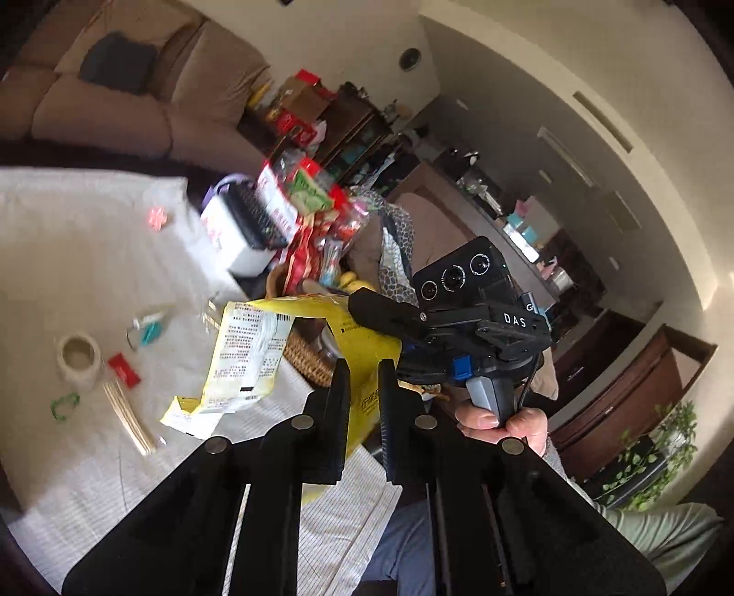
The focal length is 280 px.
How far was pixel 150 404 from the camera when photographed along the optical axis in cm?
24.7

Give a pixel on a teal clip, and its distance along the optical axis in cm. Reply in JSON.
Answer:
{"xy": [149, 328], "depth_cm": 30.1}

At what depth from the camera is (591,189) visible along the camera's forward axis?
213.1 centimetres

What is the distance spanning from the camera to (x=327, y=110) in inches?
84.40

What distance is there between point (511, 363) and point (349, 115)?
8.433 ft

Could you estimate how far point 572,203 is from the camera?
2.71 metres

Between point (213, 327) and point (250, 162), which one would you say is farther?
point (250, 162)

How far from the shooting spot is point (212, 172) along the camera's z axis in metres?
1.06

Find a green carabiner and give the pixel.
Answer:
[64,406]

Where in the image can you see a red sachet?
(123, 369)

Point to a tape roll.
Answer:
(78, 358)

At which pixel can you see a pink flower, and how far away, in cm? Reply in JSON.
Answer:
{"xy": [156, 218], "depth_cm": 43.3}

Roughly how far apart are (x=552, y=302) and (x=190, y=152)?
237.2 centimetres

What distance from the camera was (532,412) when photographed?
7.08 inches

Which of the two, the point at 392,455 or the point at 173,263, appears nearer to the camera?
the point at 392,455

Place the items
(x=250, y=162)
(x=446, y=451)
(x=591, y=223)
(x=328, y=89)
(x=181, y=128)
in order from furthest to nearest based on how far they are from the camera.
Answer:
(x=591, y=223) → (x=328, y=89) → (x=250, y=162) → (x=181, y=128) → (x=446, y=451)

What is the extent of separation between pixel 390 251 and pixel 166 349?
3.789ft

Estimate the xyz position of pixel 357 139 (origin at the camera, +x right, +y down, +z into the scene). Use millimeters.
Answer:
(-72, -1481, 2390)

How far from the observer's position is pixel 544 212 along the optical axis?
11.354ft

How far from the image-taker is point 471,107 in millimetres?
2923

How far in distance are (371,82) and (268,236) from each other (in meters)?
2.75

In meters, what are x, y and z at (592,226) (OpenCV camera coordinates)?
(2.863, -0.864, 2.622)
